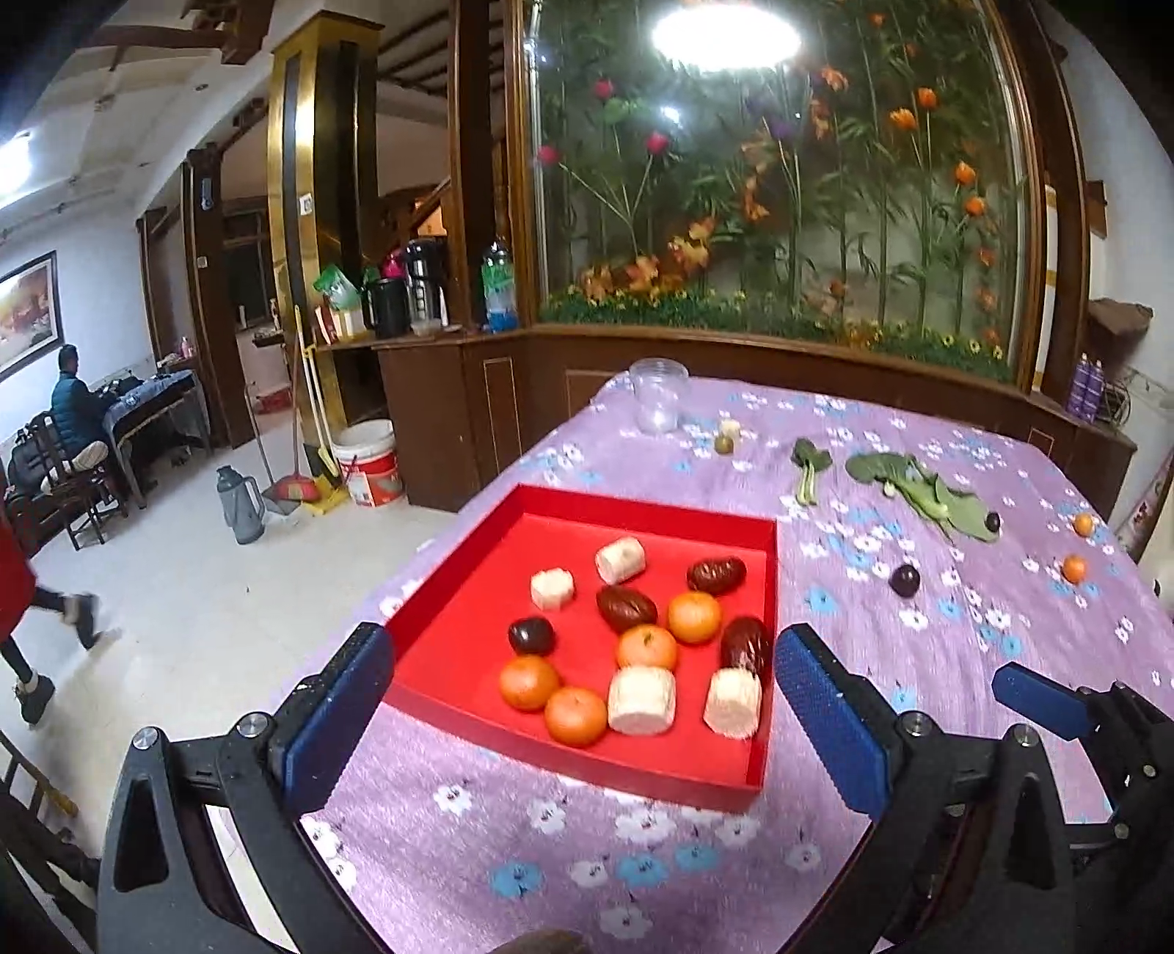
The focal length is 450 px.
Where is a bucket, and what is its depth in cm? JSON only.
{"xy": [367, 463], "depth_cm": 179.1}
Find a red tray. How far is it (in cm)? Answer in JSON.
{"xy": [470, 558], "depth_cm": 34.6}
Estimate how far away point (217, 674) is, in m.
1.047
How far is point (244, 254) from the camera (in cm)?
298.8
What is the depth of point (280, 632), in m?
1.248
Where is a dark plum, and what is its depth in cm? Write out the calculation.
Position in the image: (530, 635)
Opposite edges: (508, 636), (555, 636)
Span in the image = 555 − 508 = 47 px
True span ≈ 3.0 cm
Distance = focal length × true span ÷ span in the image = 450 × 3.0 ÷ 47 = 28.7 cm
